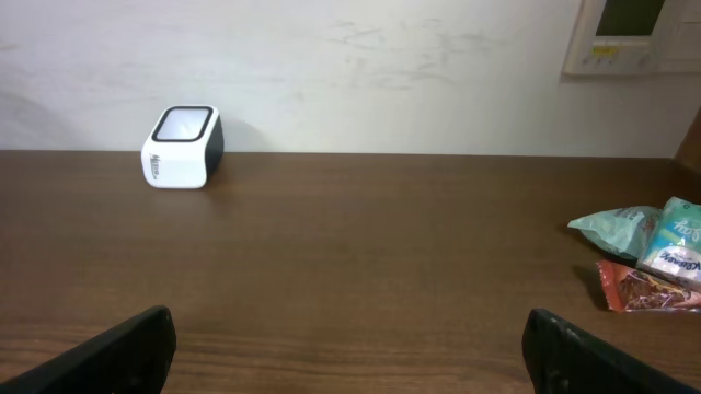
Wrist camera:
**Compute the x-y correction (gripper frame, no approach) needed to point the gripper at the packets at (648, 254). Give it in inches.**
11.4 in right; 4.8 in down.

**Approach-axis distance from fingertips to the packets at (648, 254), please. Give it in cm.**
~21.7 cm.

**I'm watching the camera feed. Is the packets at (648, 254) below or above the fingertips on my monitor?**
Above.

